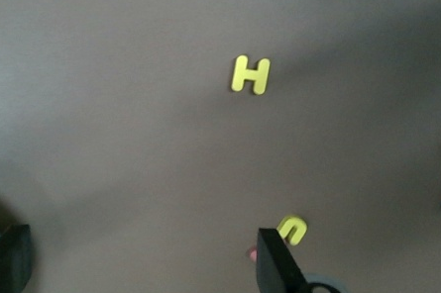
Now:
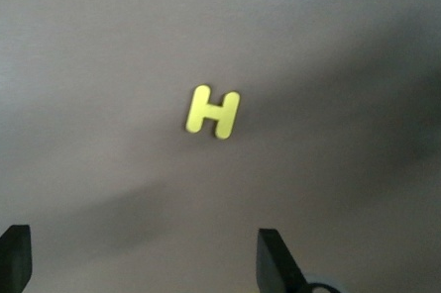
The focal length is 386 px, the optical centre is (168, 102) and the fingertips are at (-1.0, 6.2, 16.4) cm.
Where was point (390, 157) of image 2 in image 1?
[391, 98]
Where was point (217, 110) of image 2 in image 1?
[254, 73]
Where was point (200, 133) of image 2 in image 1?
[242, 91]
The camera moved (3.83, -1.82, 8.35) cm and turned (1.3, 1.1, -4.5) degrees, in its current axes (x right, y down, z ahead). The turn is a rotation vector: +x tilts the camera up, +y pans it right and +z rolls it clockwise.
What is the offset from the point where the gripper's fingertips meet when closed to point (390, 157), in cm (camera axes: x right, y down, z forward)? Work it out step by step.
In image 1: (391, 98)
Lens distortion: small
Corrected for the turn = (391, 98) rotated by (-1.3, -1.1, 4.5) degrees = (381, 124)
Disparity in y = 124 - 157 = -33 px
Pixels from centre = 124 - 102 = 22 px
Depth = (focal length * move down - pixels from centre * move ahead) / disparity = (386 * (-1.82) - 22 * 8.35) / (-33) = (-702.52 - 183.7) / (-33) = -886.22 / (-33) = 26.9 cm
Right of the camera: about 15.7 cm
Down from the camera: about 3.9 cm
From the fingertips = (right, down, depth) - fingertips = (15.7, 3.9, 26.9) - (-1.0, 6.2, 16.4) = (16.7, -2.3, 10.5) cm
Would closing now pinch that exact spot? no
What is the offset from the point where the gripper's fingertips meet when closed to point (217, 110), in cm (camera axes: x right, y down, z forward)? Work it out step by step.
In image 1: (254, 73)
Lens distortion: small
Corrected for the turn = (254, 73) rotated by (-1.3, -1.1, 4.5) degrees = (248, 88)
Disparity in x = 248 - 217 = 31 px
Pixels from centre = 248 - 168 = 80 px
Depth = (focal length * move right - pixels from centre * move ahead) / disparity = (386 * 3.83 - 80 * 8.35) / 31 = (1478.38 - 668) / 31 = 810.38 / 31 = 26.1 cm
Right of the camera = (x - centre x) * depth / focal length = (217 - 168) * 26.1 / 386 = 3.3 cm
Down from the camera = (y - centre y) * depth / focal length = (110 - 102) * 26.1 / 386 = 0.5 cm
From the fingertips = (right, down, depth) - fingertips = (3.3, 0.5, 26.1) - (-1.0, 6.2, 16.4) = (4.3, -5.7, 9.7) cm
Would closing now pinch that exact spot? no
